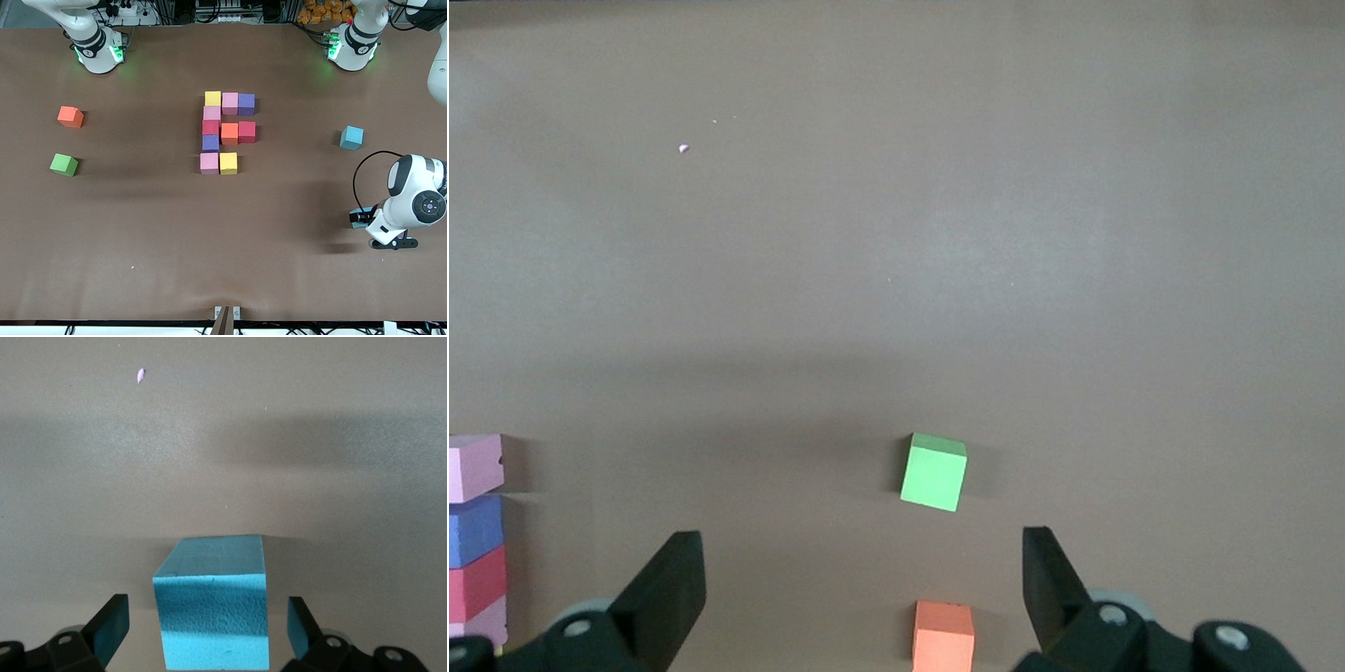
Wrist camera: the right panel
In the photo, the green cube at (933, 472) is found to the right of the gripper.
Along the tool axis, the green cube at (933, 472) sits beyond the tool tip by 39 centimetres.
